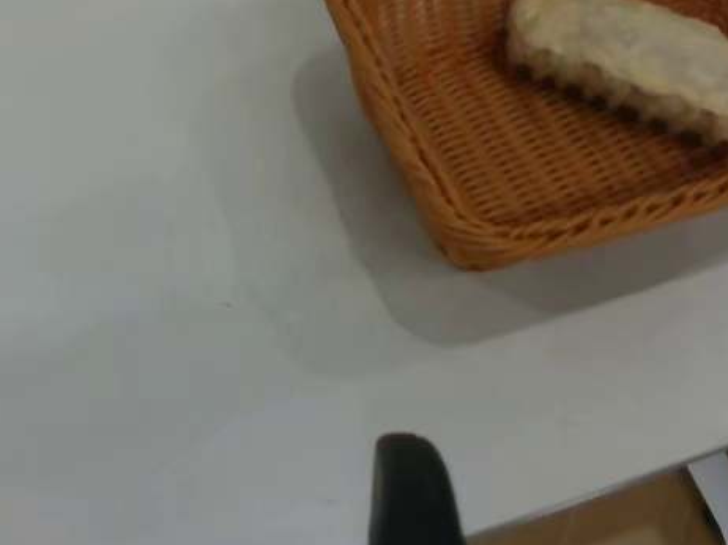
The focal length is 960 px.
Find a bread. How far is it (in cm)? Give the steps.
Pixel: (624, 60)
Edge pixels: (614, 109), (652, 3)
Span in pixels = sqrt((652 - 614)^2 + (109 - 3)^2) = 113 px
True span ≈ 6.2 cm
Depth = focal length * true span / span in pixels = 960 * 6.2 / 113 = 52.7 cm
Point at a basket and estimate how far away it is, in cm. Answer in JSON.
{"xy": [476, 161], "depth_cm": 53.5}
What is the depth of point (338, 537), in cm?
10.0
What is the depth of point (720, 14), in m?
0.589
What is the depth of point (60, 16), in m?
0.590
